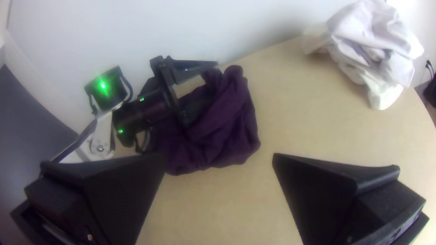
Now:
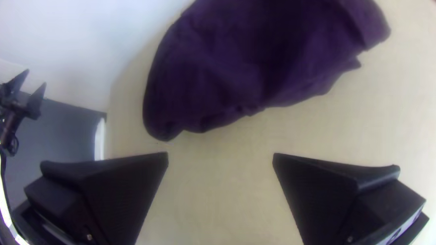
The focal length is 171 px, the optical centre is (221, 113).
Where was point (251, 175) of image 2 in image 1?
[198, 201]
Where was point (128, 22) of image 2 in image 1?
[137, 78]
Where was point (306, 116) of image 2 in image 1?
[231, 173]
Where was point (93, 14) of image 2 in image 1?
[113, 60]
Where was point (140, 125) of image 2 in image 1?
hidden
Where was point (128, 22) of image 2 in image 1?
[138, 78]
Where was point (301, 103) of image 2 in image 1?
[230, 166]
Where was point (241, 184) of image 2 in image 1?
[192, 206]
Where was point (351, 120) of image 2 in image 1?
[254, 178]
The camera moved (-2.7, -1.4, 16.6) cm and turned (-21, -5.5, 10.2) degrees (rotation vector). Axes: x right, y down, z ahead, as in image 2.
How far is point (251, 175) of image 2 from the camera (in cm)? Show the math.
Same point in image 1: (198, 201)
Lens distortion: too large to triangulate
Depth by eye ≈ 18.3 cm
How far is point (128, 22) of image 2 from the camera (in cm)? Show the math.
Same point in image 1: (138, 78)
Lens distortion: too large to triangulate
Depth by eye ≈ 50.3 cm
